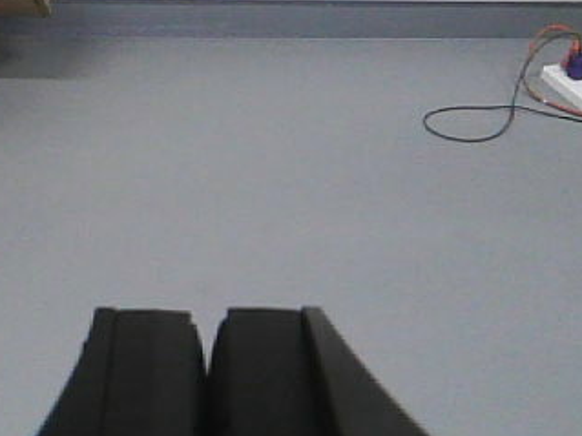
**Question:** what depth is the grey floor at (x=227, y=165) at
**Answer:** Roughly 1.82m

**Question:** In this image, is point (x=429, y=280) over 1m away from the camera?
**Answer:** Yep

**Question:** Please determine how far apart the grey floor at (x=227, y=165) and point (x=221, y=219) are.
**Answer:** Roughly 0.19m

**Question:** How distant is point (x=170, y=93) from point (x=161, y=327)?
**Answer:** Roughly 1.95m

